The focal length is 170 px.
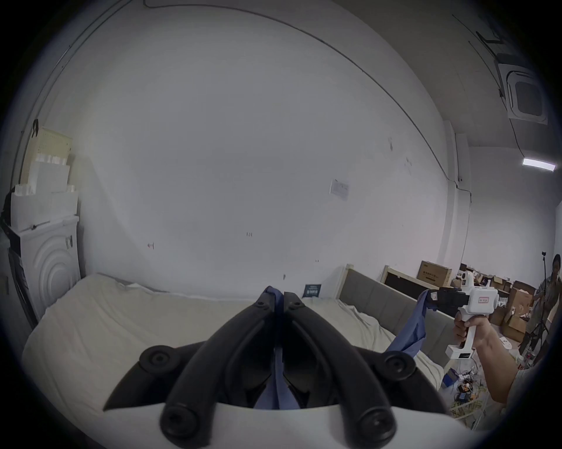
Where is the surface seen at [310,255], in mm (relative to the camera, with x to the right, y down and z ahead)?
(236, 245, 1308)

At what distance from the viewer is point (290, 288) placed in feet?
4.181

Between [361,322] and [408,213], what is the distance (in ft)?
5.805

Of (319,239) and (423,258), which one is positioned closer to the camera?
(319,239)

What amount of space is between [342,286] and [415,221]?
1.793 metres

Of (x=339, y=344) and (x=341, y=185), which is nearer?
(x=339, y=344)

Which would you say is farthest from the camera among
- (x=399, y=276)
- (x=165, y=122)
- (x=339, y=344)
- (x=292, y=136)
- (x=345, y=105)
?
(x=399, y=276)

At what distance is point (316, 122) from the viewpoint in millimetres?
1162

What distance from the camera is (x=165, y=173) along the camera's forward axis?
0.820 meters

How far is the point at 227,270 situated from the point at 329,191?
98.4 cm

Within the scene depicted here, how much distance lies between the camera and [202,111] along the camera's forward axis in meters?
0.832

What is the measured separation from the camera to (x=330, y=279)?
1.435m

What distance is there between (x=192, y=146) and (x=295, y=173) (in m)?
0.725

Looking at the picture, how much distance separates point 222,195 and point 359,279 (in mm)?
1228

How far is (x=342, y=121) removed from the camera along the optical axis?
126.1cm

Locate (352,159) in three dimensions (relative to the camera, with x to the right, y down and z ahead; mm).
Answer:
(650, -603, 1353)

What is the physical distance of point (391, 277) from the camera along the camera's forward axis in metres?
1.720

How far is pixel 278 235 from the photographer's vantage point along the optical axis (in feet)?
3.841

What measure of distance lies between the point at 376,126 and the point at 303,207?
135.0 centimetres

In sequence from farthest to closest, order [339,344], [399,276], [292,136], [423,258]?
[423,258] → [399,276] → [292,136] → [339,344]

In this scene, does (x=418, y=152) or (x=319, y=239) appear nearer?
(x=319, y=239)

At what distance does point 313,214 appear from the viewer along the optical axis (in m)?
1.263

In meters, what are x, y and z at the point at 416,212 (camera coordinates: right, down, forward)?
(2.081, -0.195, 2.014)
